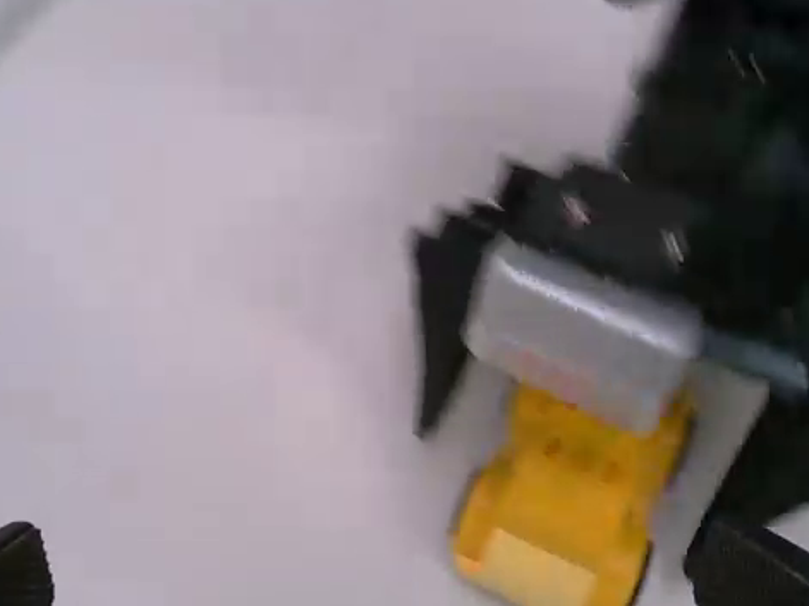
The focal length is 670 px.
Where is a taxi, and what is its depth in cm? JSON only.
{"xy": [565, 503], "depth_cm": 21.3}
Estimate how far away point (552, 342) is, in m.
0.134
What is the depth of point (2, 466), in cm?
29.1
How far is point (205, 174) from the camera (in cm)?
34.9
